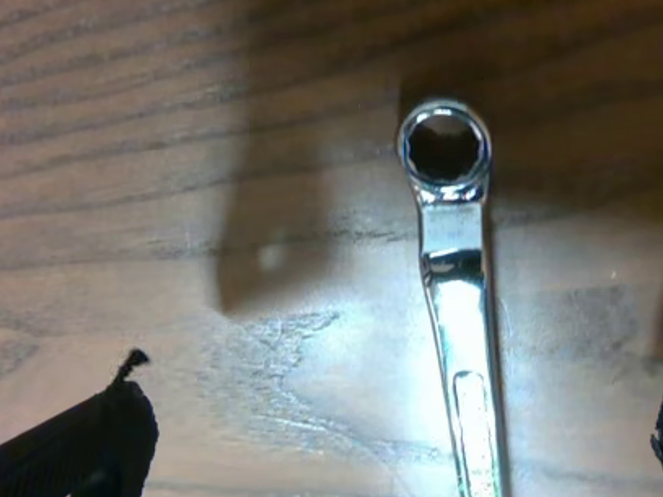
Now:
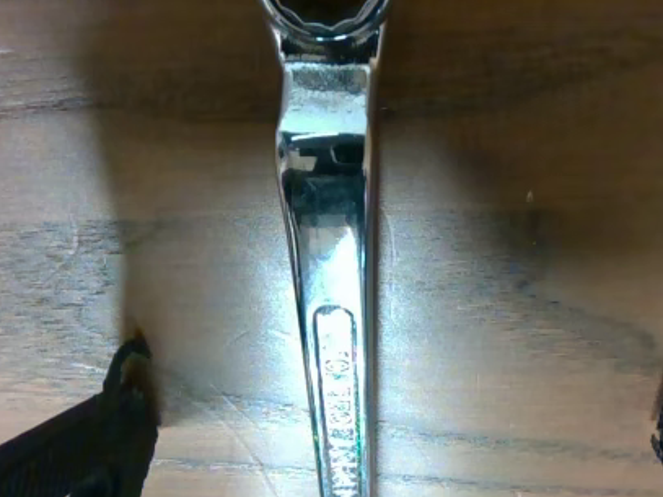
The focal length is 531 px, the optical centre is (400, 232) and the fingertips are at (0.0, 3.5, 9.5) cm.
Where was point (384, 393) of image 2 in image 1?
[512, 440]
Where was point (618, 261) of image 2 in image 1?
out of view
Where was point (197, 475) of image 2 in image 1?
out of view
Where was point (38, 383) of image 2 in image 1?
[251, 434]
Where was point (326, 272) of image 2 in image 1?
[460, 346]
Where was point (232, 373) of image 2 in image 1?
[391, 425]
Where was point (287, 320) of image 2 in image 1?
[433, 382]
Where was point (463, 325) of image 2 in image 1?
[572, 380]
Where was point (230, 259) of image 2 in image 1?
[389, 338]
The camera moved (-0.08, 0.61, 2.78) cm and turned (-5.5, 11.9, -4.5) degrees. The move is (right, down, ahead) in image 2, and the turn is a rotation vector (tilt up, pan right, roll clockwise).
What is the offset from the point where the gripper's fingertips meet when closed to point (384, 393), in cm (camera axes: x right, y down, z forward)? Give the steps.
In image 1: (512, 440)
Lens distortion: small, but the parallax is too slight for a reliable depth
Depth by eye: about 9.7 cm
Right of the camera = (x - centre x) * depth / focal length = (384 - 400) * 9.7 / 531 = -0.3 cm
Down from the camera = (y - centre y) * depth / focal length = (393 - 232) * 9.7 / 531 = 2.9 cm
From the fingertips = (right, down, depth) - fingertips = (-0.3, 2.9, 9.7) - (0.0, 3.5, 9.5) = (-0.3, -0.6, 0.2) cm
Between the fingers? yes
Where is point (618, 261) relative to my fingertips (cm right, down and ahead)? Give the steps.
In image 1: out of view, so can't triangulate
Depth by eye: about 8.3 cm
Right of the camera = (x - centre x) * depth / focal length = (618 - 400) * 8.3 / 531 = 3.4 cm
Down from the camera = (y - centre y) * depth / focal length = (261 - 232) * 8.3 / 531 = 0.5 cm
From the fingertips = (right, down, depth) - fingertips = (3.4, 0.5, 8.3) - (0.0, 3.5, 9.5) = (3.4, -3.0, -1.2) cm
Between the fingers? no
